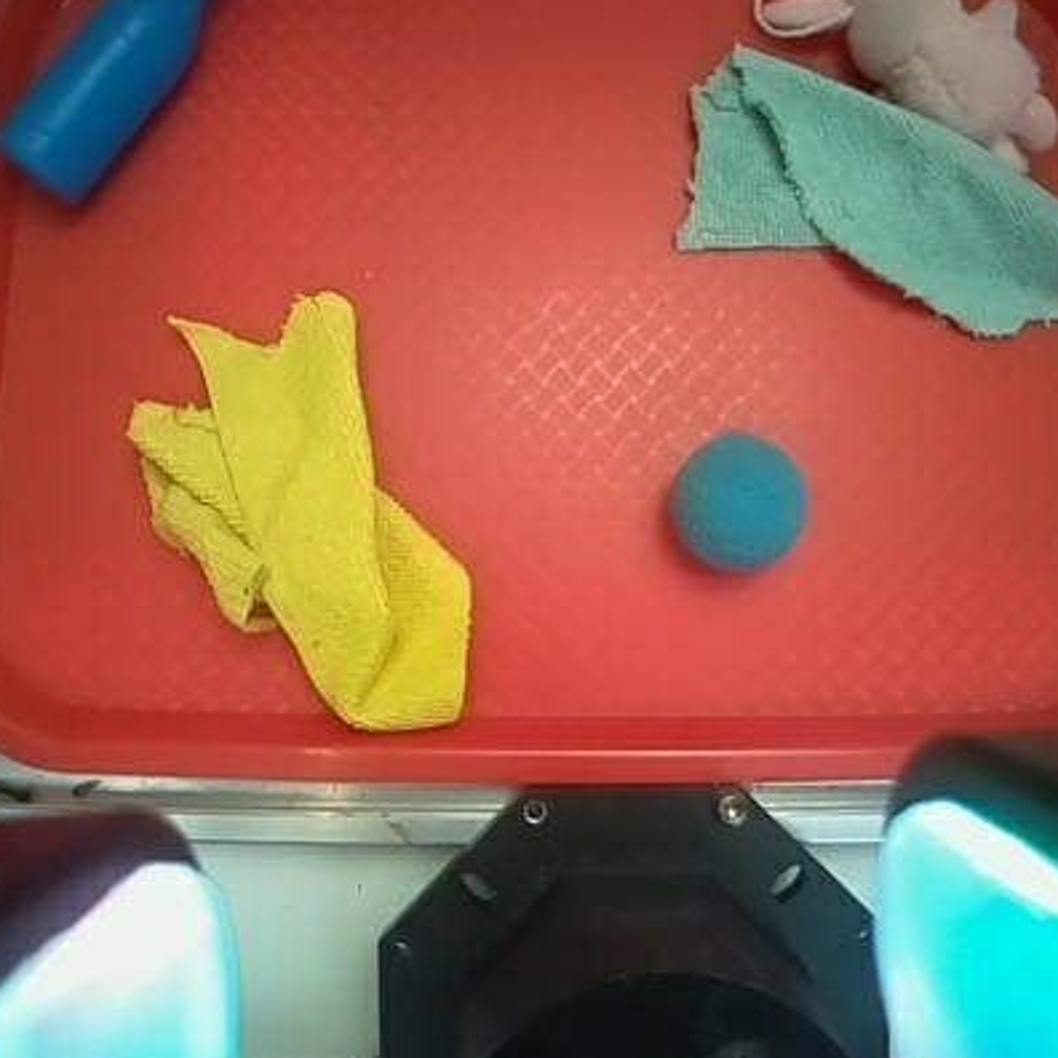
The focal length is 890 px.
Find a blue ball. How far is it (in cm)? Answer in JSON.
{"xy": [738, 506], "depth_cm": 25.0}
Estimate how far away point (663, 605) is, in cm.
28.3
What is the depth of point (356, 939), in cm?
27.3
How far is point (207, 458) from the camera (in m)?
0.275
